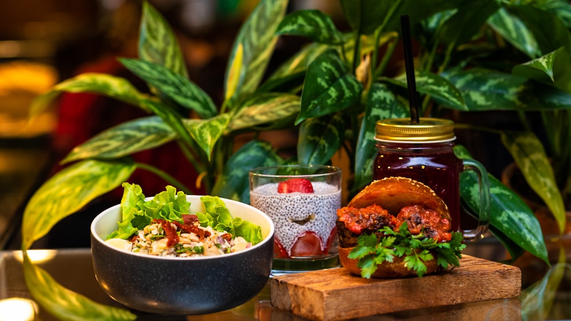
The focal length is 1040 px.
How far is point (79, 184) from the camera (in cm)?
112.9
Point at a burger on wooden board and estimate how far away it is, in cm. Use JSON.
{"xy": [397, 231], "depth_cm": 89.2}
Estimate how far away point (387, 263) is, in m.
0.882
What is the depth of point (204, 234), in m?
0.896
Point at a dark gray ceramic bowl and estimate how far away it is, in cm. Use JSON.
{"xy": [183, 272], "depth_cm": 84.7}
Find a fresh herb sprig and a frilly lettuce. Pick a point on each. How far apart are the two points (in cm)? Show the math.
Fresh herb sprig: pixel (405, 250), depth: about 87.8 cm
Frilly lettuce: pixel (175, 211), depth: about 95.2 cm
Offset in the image plane: about 20.4 cm
Depth offset = 95.2 - 87.8 = 7.4 cm
Total distance = sqrt(offset in the image plane^2 + depth offset^2) = sqrt(20.4^2 + 7.4^2) = 21.7 cm
